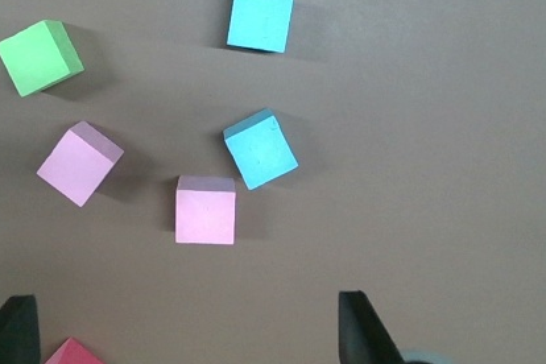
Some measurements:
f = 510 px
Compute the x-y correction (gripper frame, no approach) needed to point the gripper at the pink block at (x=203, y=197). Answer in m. 0.006 m to the left; 0.073 m down
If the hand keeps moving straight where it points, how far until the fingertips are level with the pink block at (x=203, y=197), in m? Roughly 0.373 m
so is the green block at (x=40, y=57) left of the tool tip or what Yes
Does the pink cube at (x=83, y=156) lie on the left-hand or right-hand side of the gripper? Left
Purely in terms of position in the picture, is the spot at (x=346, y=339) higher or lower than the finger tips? Lower
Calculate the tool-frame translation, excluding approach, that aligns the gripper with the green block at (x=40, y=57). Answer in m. 0.173 m to the left; 0.075 m up
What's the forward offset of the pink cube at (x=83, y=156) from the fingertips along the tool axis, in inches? Roughly 14.5 in
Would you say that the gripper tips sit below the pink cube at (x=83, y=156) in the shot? Yes
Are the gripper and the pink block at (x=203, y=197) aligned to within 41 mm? No
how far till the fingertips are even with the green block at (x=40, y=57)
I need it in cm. Roughly 36.9 cm
